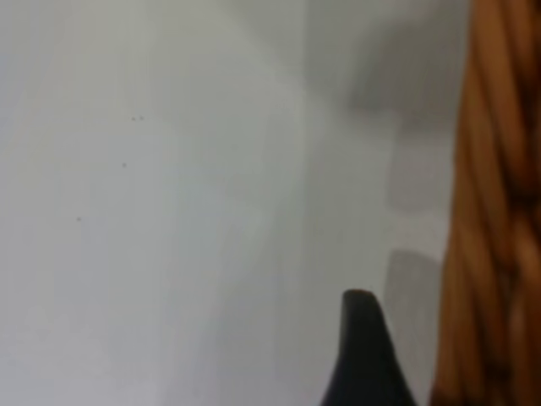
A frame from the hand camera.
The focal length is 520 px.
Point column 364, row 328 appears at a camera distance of 11 cm.
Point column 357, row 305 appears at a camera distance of 12 cm.
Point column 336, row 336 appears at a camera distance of 19 cm.
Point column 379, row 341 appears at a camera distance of 10 cm.
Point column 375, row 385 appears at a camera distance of 9 cm.
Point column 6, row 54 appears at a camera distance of 26 cm.
